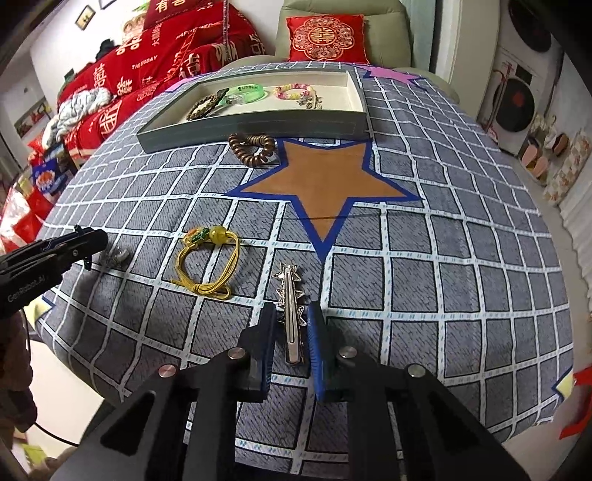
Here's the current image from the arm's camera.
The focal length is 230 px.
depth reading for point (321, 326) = 94 millimeters.
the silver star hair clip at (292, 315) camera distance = 120 millimeters.
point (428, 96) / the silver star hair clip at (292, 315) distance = 504 millimeters.
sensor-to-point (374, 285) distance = 134 millimeters.
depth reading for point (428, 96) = 323 millimeters.
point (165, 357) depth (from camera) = 120 millimeters.
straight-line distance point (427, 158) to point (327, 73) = 250 millimeters.
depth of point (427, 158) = 198 millimeters.
